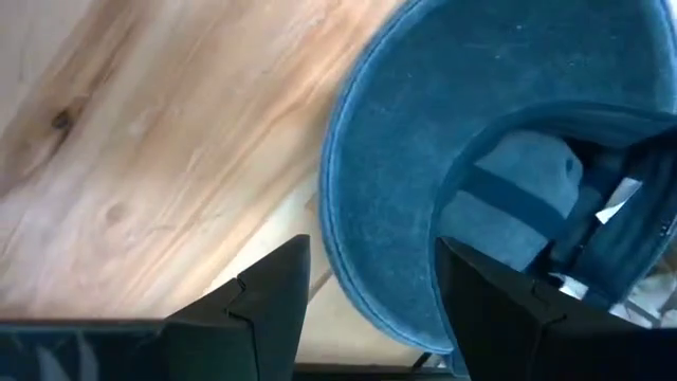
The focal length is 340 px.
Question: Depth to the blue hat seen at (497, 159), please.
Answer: 19 cm.

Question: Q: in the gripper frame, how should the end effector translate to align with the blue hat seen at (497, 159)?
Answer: Right 8 cm and up 1 cm.

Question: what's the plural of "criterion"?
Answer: criteria

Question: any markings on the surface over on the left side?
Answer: Yes, it has streaky brown grain with a small dark knot near the left edge.

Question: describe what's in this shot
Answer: A wrist camera view of a blue hat lying with its inside facing up on a wooden surface, with dark gripper jaws at the bottom edge.

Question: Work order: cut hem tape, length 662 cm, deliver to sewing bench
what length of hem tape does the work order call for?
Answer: The work order calls for 662 cm of hem tape.

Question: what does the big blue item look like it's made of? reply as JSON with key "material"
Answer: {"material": "fabric"}

